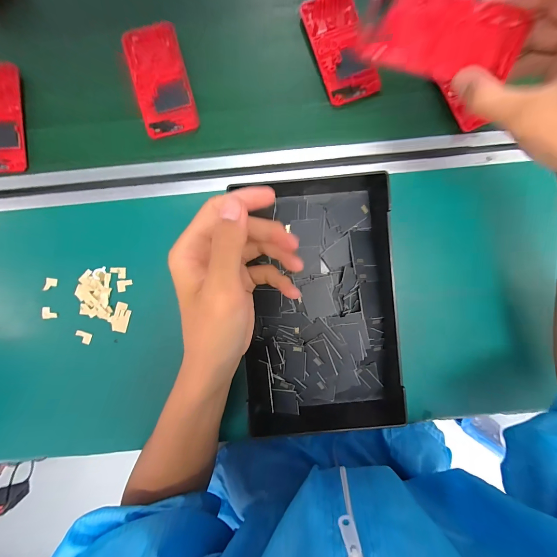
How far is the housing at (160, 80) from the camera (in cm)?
31.5
